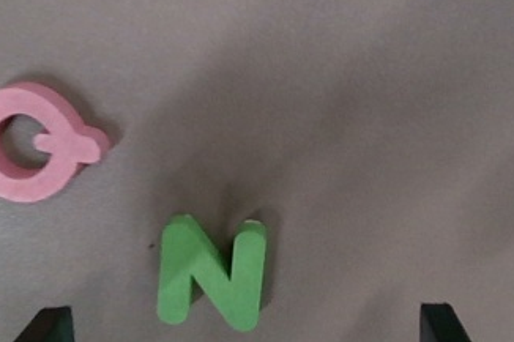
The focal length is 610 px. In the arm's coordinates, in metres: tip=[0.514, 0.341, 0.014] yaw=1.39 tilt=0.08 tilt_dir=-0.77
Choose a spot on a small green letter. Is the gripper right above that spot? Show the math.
Small green letter: pixel (191, 257)
Going straight down, the gripper lands at: (251, 294)
Error right in the image ≈ -0.016 m
Error up in the image ≈ 0.012 m
Image right, in the arm's axes = (cos(yaw), sin(yaw)) = (cos(1.39), sin(1.39)) = (0.180, 0.984)
Image up, in the arm's axes = (-sin(yaw), cos(yaw)) = (-0.984, 0.180)
Move = error right × image right + error up × image up = -0.016 × (0.180, 0.984) + 0.012 × (-0.984, 0.180) = (-0.015, -0.014) m
Target = tip + move = (0.514, 0.341) + (-0.015, -0.014) = (0.499, 0.327) m
Length of the move = √((-0.015)² + (-0.014)²) = 0.021 m
Lined up (within 0.02 m)? 0.021 ≥ 0.02, so no
